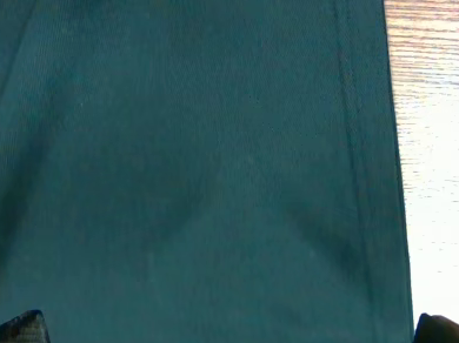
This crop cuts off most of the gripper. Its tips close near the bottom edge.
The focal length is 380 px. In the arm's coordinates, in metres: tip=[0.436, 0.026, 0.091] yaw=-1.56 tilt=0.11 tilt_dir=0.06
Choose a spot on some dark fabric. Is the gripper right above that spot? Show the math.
Dark fabric: pixel (134, 174)
Going straight down, the gripper lands at: (242, 198)
Error right in the image ≈ -0.054 m
Error up in the image ≈ 0.013 m
Image right, in the arm's axes = (cos(yaw), sin(yaw)) = (cos(-1.56), sin(-1.56)) = (0.011, -1.000)
Image up, in the arm's axes = (-sin(yaw), cos(yaw)) = (1.000, 0.011)
Move = error right * image right + error up * image up = -0.054 * (0.011, -1.000) + 0.013 * (1.000, 0.011) = (0.012, 0.054) m
New position = tip + move = (0.436, 0.026) + (0.012, 0.054) = (0.448, 0.080) m
Length of the move = sqrt(0.012^2 + 0.054^2) = 0.055 m
Lined up (within 0.02 m)? 0.055 >= 0.02, so no
